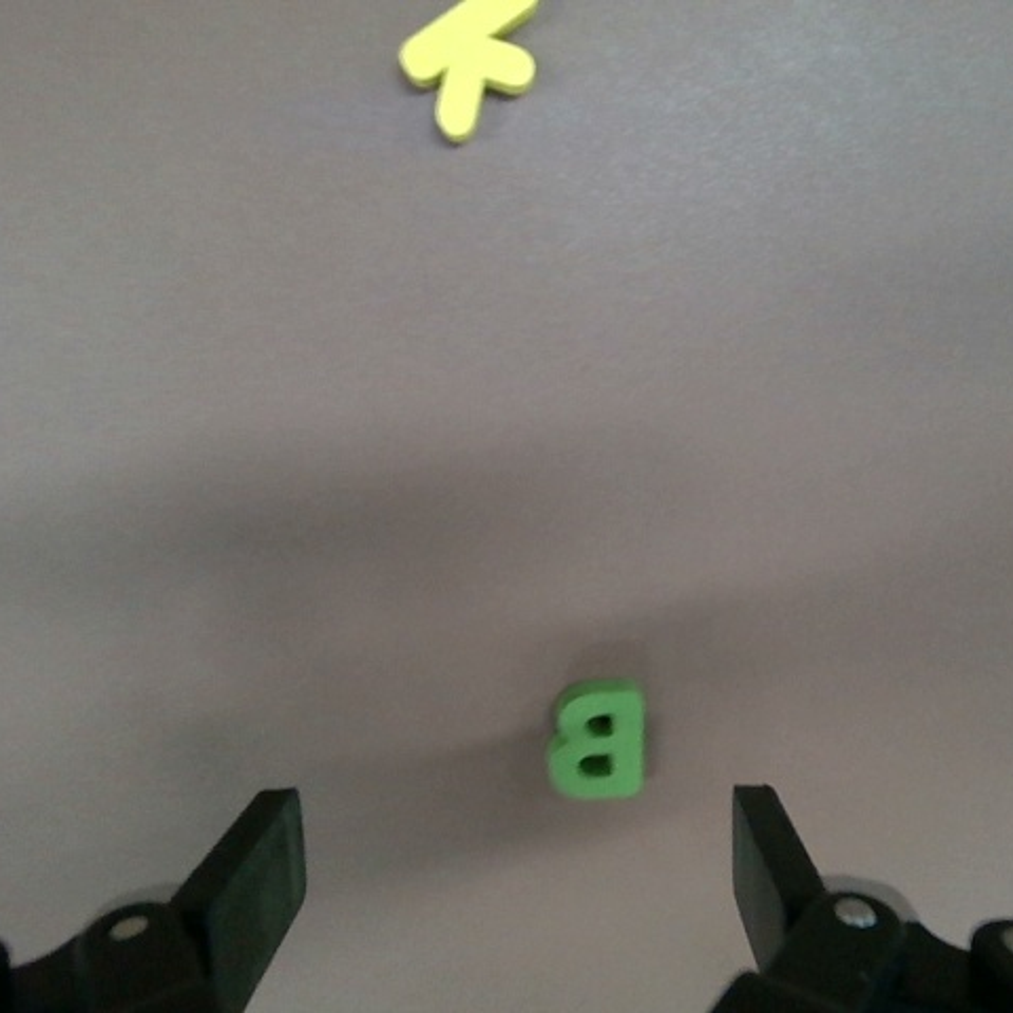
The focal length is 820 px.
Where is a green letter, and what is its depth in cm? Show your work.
Location: (598, 743)
Edge pixels: (595, 680), (595, 798)
Apparent span = 798 - 680 = 118 px
True span ≈ 3.3 cm
Distance from the camera = focal length * true span / apparent span = 820 * 3.3 / 118 = 22.9 cm
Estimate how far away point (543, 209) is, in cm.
19.1
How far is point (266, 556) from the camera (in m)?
0.204
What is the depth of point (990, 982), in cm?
9.4
